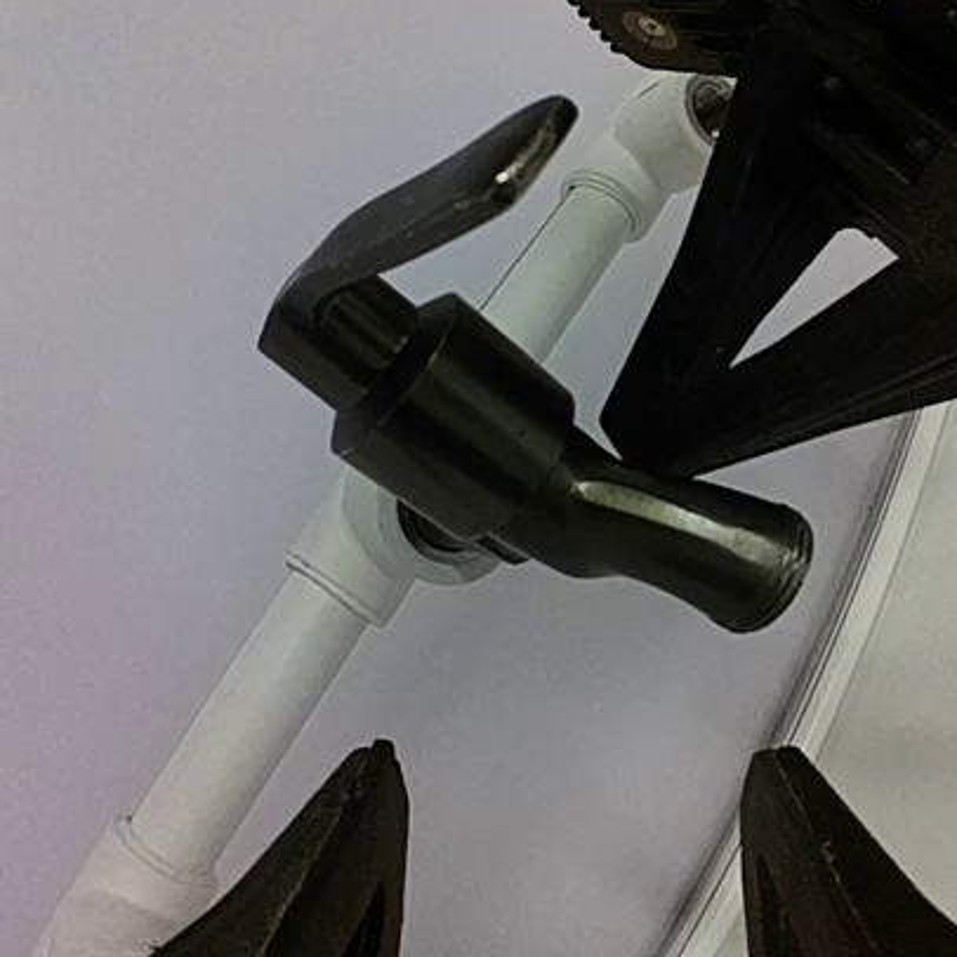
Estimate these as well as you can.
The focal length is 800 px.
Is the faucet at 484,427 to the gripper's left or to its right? left
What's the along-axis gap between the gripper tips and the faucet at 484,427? around 3.9 cm
